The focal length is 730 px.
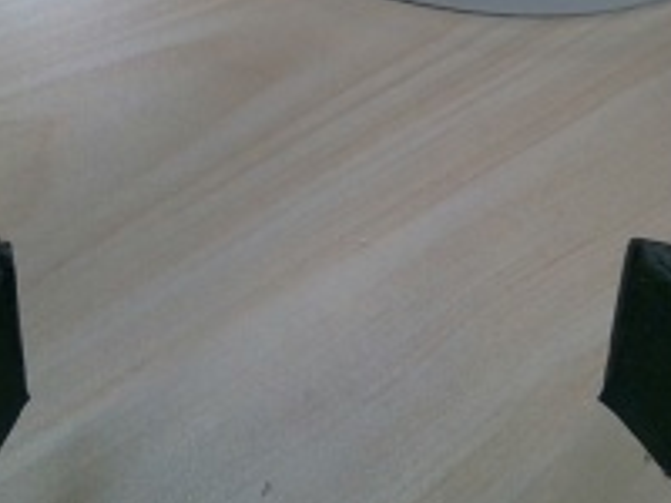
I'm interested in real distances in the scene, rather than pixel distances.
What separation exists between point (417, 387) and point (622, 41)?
11.8 cm

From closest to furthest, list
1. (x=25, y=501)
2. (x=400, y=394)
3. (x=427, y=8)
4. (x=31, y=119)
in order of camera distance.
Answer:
(x=25, y=501) < (x=400, y=394) < (x=31, y=119) < (x=427, y=8)

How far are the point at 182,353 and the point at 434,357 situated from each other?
48mm

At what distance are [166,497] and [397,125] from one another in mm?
99

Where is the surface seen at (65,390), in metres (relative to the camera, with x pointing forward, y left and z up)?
(0.129, 0.049, -0.026)

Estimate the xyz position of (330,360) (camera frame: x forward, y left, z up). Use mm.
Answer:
(140, 1, -21)

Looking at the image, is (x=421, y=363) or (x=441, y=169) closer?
(x=421, y=363)

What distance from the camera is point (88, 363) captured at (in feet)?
0.43

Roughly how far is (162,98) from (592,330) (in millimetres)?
107

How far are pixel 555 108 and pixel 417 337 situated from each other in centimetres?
7.5

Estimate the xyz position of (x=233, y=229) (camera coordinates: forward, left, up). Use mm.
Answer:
(152, 22, 5)

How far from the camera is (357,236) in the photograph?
156 mm

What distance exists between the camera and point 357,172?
0.17 meters

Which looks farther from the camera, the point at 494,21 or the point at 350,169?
the point at 494,21

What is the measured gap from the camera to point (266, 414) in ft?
0.44

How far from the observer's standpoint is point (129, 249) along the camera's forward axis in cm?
14.7

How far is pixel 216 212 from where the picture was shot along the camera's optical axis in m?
0.15

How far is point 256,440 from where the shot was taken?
0.427 feet

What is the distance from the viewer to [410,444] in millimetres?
134

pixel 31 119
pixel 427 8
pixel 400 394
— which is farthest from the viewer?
pixel 427 8

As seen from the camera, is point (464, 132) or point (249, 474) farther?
point (464, 132)

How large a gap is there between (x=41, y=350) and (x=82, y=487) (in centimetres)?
2.7

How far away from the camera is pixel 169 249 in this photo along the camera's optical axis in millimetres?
148
